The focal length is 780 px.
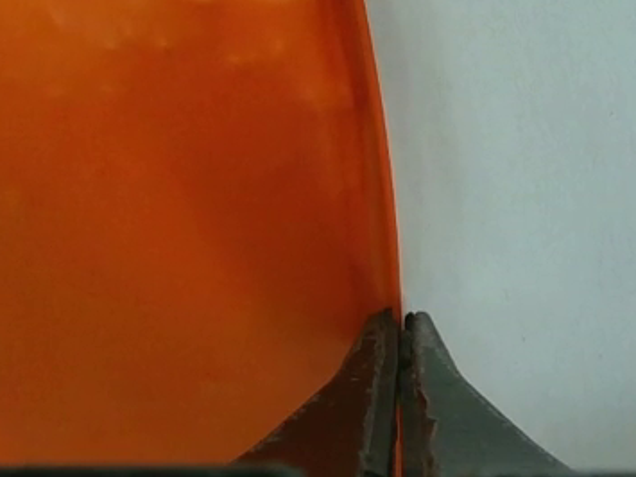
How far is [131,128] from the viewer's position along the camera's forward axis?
130 mm

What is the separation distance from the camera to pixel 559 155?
14.0 cm

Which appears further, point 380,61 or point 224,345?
point 224,345

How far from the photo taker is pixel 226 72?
0.126 meters

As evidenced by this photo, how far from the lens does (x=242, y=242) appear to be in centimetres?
14.4

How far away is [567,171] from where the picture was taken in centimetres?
14.2

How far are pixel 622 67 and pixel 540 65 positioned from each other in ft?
0.050

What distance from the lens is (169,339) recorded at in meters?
0.156

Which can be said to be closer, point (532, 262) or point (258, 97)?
point (258, 97)

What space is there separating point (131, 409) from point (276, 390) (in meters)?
0.030

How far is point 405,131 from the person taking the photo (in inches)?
5.31

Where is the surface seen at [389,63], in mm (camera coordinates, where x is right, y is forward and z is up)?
(12, 127, 29)

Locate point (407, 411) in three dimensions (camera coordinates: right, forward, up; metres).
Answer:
(0.012, 0.100, -0.022)

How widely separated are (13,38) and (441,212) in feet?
0.253

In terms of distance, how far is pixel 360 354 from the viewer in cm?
11.7

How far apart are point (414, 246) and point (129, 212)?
53 mm

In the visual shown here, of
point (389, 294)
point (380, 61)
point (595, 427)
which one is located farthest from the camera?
point (595, 427)

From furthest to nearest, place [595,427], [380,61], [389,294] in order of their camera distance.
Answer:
1. [595,427]
2. [389,294]
3. [380,61]

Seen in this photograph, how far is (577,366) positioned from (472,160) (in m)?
0.064

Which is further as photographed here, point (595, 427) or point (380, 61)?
point (595, 427)

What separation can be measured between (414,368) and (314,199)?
0.042m

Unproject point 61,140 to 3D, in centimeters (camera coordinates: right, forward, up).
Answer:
(-4.1, 13.0, 1.6)

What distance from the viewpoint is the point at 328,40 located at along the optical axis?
124 mm
